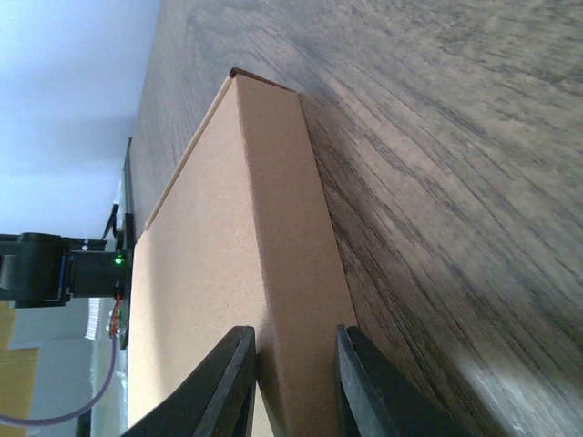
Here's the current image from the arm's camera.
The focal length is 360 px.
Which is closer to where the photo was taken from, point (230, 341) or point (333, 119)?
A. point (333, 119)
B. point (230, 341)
B. point (230, 341)
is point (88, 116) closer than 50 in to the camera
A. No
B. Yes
B. Yes
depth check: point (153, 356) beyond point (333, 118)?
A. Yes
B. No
A. Yes
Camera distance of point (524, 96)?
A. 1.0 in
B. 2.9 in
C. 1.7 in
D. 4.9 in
B. 2.9 in
